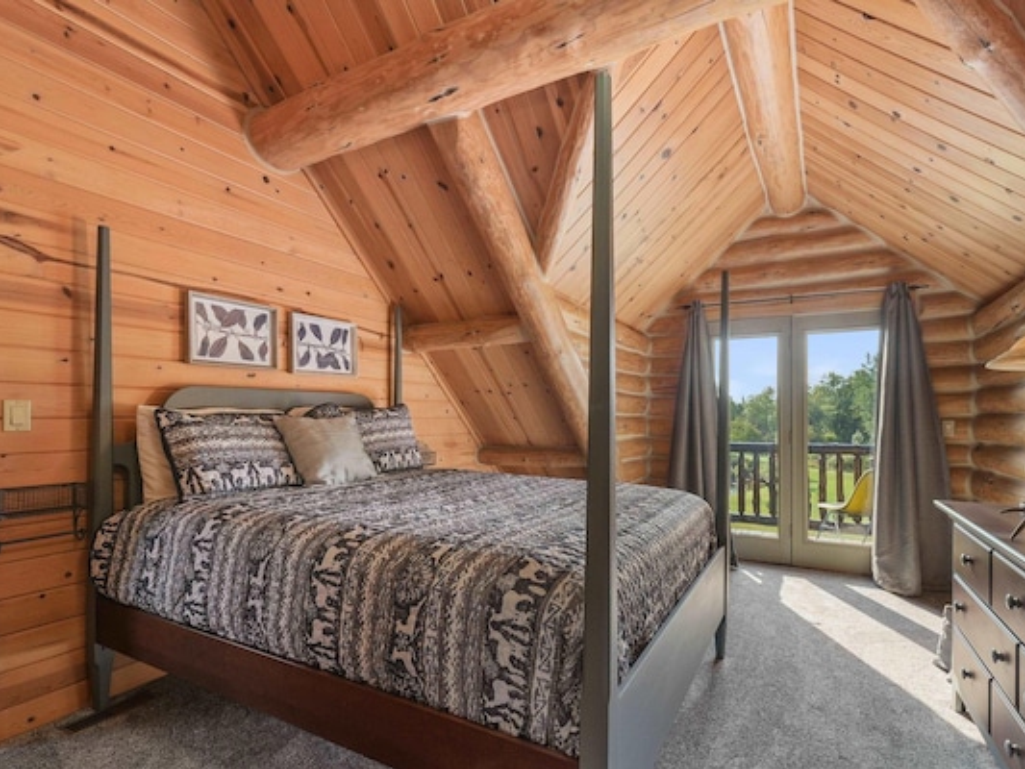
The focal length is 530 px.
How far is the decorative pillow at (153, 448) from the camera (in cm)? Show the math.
Endpoints: (148, 404), (159, 501)
Actual span ≈ 39.5 cm
Span in the image = √((159 − 148)² + (501 − 404)²) = 98 px
Depth = focal length × actual span / span in the image = 530 × 39.5 / 98 = 213.6 cm
